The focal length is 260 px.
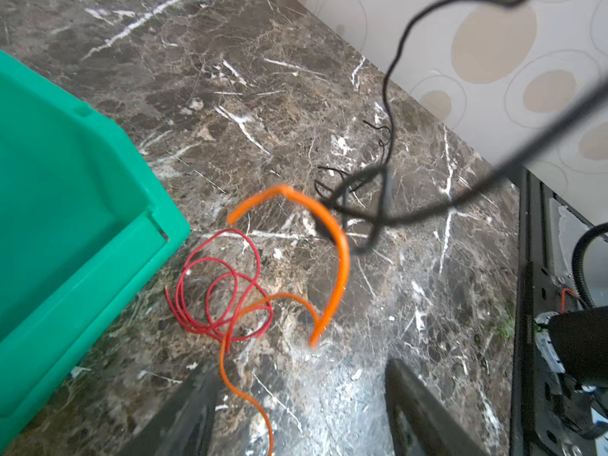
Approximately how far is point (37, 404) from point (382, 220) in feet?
0.876

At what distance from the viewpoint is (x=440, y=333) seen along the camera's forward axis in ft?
0.774

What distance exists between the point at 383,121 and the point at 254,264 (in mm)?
274

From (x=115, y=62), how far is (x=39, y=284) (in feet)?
0.647

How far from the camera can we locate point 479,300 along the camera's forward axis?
0.899 feet

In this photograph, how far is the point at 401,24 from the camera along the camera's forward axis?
16.90 inches

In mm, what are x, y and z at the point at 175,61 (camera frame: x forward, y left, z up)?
(263, 133, 161)

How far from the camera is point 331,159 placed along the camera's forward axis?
0.931ft

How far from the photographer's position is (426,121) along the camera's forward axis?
40.5cm

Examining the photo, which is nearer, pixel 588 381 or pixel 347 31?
pixel 588 381

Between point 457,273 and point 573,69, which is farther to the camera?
point 573,69

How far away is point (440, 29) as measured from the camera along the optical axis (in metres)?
0.410

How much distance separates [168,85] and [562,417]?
0.462 m

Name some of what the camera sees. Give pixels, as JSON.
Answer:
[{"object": "red cable", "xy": [216, 292]}, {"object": "orange cable", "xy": [344, 262]}, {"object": "black cable", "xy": [385, 97]}]

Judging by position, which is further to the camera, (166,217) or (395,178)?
(395,178)

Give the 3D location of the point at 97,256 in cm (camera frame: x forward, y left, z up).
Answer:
(12.4, 10.1, -1.3)

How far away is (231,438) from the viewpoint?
14.8cm

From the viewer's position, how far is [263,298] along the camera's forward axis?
190 millimetres
